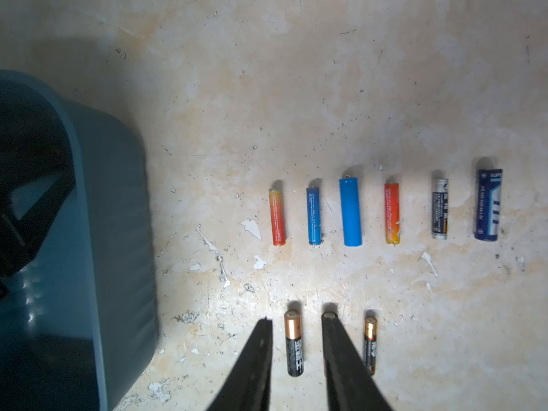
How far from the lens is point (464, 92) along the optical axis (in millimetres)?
157

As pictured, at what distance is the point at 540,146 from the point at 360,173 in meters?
0.126

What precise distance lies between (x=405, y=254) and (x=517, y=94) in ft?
0.431

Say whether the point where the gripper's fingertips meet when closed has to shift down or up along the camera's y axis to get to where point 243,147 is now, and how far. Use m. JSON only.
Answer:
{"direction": "up", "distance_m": 0.094}

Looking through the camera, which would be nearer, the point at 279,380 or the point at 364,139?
the point at 364,139

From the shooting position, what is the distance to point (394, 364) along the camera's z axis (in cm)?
18.9

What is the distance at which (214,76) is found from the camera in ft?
0.621

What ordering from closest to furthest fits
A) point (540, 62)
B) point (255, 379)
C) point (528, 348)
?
point (255, 379) → point (540, 62) → point (528, 348)

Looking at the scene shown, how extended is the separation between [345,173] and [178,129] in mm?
144

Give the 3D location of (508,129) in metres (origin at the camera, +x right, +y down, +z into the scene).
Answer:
(0.169, -0.051, 0.154)

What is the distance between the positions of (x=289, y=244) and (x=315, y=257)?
24 millimetres

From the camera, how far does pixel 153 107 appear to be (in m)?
0.202

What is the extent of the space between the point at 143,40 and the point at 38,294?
24.4 cm

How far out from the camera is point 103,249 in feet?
0.502

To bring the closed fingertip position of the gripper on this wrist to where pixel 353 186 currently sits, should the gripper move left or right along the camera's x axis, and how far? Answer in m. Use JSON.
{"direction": "right", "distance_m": 0.053}

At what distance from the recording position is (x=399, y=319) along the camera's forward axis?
18.4 cm

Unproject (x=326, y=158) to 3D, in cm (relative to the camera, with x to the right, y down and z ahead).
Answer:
(4.3, -3.5, 18.0)

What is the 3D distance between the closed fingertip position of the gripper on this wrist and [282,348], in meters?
0.129

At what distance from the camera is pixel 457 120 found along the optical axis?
6.29 inches

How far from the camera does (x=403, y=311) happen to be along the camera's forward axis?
0.182m

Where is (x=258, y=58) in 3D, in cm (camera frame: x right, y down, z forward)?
(-1.2, -10.8, 18.1)

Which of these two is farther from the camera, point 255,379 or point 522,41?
point 522,41

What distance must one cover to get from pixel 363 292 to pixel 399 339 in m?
0.047

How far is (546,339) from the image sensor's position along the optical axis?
16.5 centimetres

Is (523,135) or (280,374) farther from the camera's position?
(280,374)

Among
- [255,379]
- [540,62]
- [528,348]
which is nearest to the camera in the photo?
[255,379]

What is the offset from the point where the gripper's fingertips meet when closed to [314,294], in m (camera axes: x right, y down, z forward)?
(0.029, 0.021, 0.099)
